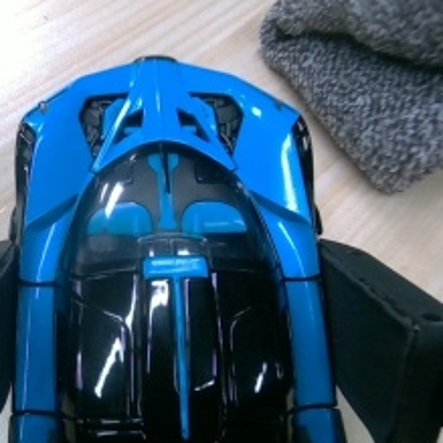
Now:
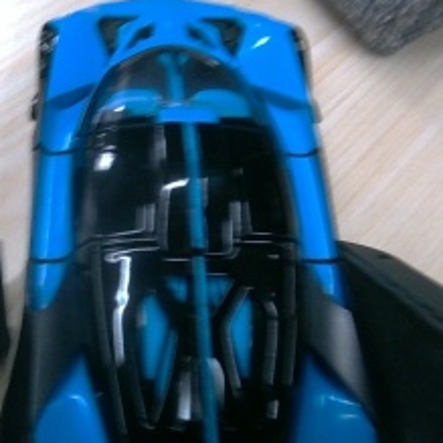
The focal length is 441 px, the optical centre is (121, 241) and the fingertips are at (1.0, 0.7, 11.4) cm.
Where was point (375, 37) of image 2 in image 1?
[379, 177]
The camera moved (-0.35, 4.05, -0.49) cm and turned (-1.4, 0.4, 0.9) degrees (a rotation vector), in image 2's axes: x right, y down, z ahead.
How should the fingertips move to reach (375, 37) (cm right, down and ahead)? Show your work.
In image 1: (379, 177)
Lens distortion: small
With the camera's turn undone = (379, 177) rotated by (1.4, -0.4, -0.9) degrees = (375, 162)
Shift in y = 162 - 37 = 125 px
Pixels from centre = 162 - 241 = -79 px
Depth = (focal length * move down - pixels from centre * move ahead) / shift = (441 * 4.05 - (-79) * (-0.49)) / 125 = (1786.05 - 38.71) / 125 = 1747.34 / 125 = 14.0 cm
Right of the camera = (x - centre x) * depth / focal length = (375 - 121) * 14.0 / 441 = 8.1 cm
Down from the camera = (y - centre y) * depth / focal length = (37 - 241) * 14.0 / 441 = -6.5 cm
Offset = (right, down, depth) - fingertips = (8.1, -6.5, 14.0) - (1.0, 0.7, 11.4) = (7.1, -7.2, 2.6) cm
Is that point where the fingertips would close? no
